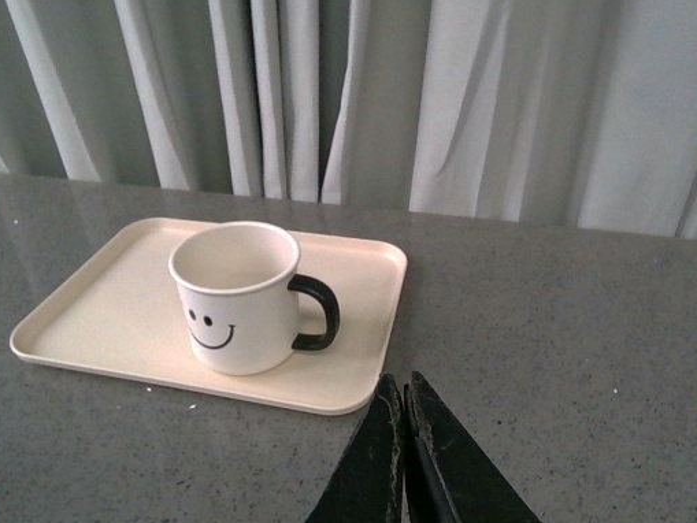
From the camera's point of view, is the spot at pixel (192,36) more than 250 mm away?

Yes

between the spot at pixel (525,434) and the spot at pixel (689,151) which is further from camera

spot at pixel (689,151)

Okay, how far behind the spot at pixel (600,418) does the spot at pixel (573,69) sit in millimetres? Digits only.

140

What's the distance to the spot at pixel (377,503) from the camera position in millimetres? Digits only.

67

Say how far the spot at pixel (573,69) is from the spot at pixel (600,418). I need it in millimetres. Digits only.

332

